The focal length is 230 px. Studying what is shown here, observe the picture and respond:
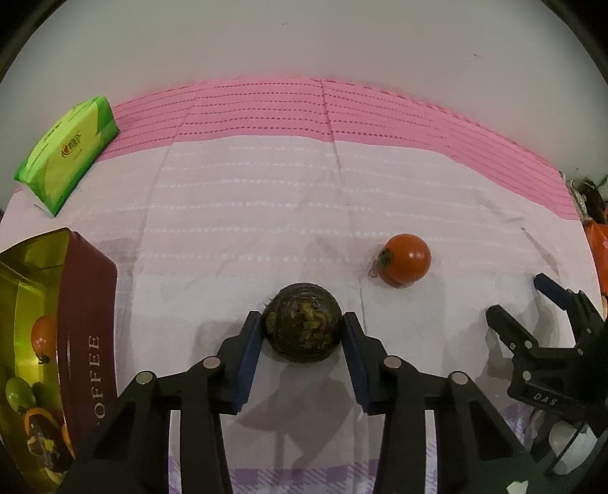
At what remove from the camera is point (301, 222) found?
15.5 centimetres

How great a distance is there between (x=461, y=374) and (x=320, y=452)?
87 millimetres

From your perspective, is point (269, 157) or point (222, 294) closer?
point (222, 294)

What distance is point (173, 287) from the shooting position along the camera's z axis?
0.128 m

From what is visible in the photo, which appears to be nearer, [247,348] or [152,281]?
[247,348]

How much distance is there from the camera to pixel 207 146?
18.1 cm

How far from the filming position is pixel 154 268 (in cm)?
13.1

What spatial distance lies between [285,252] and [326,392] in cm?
8.6

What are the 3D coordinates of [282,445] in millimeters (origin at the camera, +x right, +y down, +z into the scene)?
(-11, 102, 97)

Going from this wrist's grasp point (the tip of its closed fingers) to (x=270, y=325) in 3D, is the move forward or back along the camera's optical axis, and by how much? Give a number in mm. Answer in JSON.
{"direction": "back", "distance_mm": 21}

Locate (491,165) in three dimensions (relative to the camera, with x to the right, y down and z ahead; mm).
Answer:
(263, -129, 227)

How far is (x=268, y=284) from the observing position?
135 millimetres

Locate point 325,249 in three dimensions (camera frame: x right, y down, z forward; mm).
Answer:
(14, -5, 148)

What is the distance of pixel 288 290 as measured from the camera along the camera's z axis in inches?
4.48

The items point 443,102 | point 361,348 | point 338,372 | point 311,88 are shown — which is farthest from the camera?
point 443,102

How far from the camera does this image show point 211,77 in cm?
23.4

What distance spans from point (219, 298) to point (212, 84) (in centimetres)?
28.8

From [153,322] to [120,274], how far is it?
4.7cm

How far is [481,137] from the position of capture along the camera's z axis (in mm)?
252

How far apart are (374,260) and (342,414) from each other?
0.097m

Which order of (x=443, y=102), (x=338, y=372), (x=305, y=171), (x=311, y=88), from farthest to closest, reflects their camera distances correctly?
(x=443, y=102) > (x=311, y=88) > (x=305, y=171) > (x=338, y=372)

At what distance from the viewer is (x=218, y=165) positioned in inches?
6.79

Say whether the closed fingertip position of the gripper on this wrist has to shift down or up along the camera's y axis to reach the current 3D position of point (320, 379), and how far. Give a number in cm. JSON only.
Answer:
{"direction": "down", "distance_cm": 3.1}

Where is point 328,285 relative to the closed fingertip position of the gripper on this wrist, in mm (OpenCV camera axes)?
(16, -19, 8)

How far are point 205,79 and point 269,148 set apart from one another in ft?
0.646

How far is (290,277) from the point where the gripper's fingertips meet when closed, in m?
0.026

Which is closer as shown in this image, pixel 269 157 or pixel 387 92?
pixel 269 157
